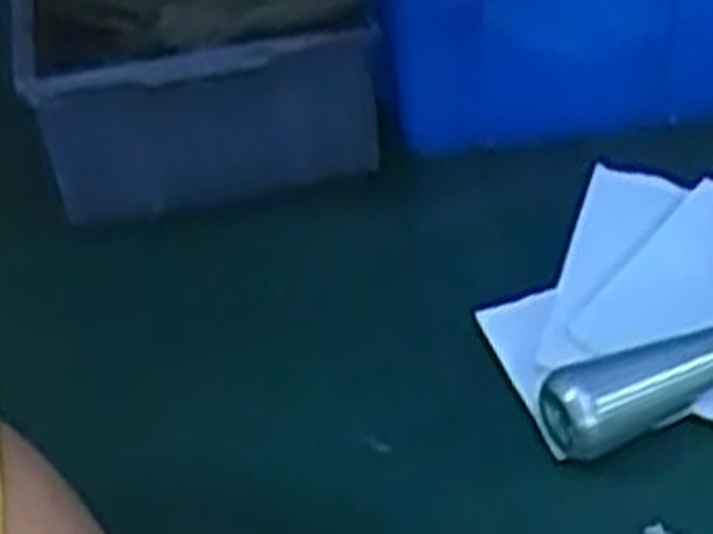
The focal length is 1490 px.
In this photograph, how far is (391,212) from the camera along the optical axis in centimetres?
43.0

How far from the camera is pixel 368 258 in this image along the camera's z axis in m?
0.425

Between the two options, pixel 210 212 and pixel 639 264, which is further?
pixel 210 212

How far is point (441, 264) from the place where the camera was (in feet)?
1.316

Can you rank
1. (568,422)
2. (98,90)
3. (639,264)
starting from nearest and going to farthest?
1. (568,422)
2. (639,264)
3. (98,90)

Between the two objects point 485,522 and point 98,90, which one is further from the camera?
point 98,90

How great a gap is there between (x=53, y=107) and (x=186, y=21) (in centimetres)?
4.5

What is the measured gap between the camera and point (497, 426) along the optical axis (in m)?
0.357

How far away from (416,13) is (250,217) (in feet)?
0.279

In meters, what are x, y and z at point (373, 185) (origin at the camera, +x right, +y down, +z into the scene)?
(0.005, -0.024, 0.438)

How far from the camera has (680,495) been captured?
337mm

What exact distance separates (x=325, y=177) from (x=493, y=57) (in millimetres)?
63

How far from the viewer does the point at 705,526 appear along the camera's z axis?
0.328 meters

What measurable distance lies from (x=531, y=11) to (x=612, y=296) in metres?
0.087

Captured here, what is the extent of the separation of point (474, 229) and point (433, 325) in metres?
0.036

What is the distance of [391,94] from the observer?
0.415 metres

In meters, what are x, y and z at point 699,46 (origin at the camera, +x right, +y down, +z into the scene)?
(0.096, -0.062, 0.412)

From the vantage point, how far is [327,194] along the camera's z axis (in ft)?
1.455

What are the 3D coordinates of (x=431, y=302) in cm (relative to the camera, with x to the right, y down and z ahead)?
(2.0, 0.9, 39.1)

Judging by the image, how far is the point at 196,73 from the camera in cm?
41.5

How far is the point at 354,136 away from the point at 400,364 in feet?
0.257

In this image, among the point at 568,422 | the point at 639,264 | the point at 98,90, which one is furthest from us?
the point at 98,90

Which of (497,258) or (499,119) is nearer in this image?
(497,258)
